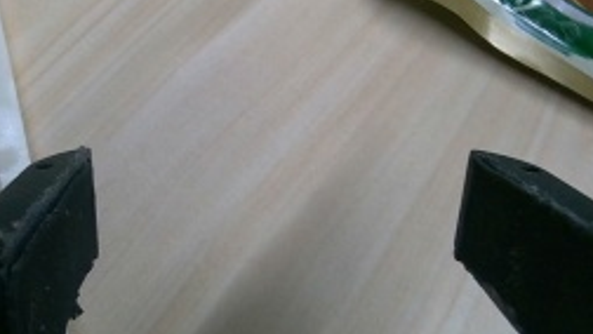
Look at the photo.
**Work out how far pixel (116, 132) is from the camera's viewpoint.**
14.7 centimeters

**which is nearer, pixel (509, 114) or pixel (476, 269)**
Pixel (476, 269)

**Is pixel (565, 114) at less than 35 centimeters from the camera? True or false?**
True

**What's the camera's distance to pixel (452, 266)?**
15.2 centimeters

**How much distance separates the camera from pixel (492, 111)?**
17.8 centimeters

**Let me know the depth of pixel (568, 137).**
18.0 centimeters

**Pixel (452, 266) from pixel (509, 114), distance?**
5.9 centimeters

